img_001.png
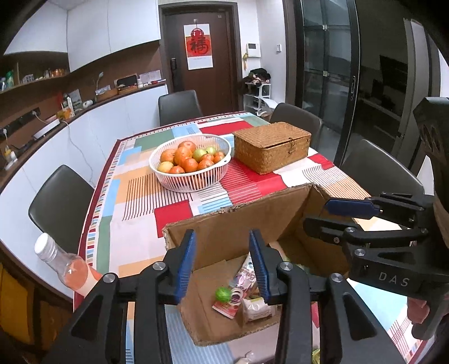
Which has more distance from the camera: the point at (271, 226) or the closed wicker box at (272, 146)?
The closed wicker box at (272, 146).
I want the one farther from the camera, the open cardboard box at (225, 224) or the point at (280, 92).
The point at (280, 92).
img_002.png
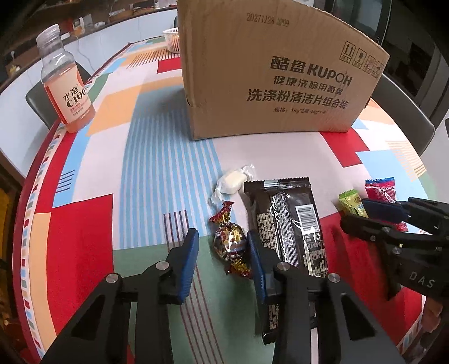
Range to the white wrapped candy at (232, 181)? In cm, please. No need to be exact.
Approx. 15 cm.
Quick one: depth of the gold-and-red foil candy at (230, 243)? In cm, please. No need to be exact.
Approx. 11 cm.
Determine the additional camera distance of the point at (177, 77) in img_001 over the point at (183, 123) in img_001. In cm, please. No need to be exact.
Approx. 85 cm.
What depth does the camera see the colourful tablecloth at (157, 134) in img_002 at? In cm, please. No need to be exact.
Approx. 19 cm.
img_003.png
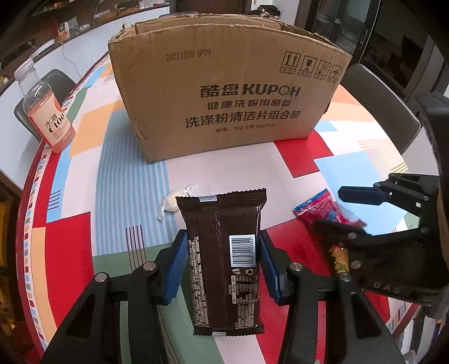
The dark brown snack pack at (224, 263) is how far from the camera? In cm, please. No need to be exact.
Approx. 11 cm.
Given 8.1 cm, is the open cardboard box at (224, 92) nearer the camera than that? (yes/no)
No.
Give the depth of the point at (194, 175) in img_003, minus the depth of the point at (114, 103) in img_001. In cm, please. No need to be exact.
-118 cm.
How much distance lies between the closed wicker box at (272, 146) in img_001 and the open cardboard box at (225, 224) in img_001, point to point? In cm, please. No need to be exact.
Approx. 34 cm.
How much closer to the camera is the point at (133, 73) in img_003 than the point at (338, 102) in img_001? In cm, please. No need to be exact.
107 cm.
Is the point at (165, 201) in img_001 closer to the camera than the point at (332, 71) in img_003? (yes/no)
No.
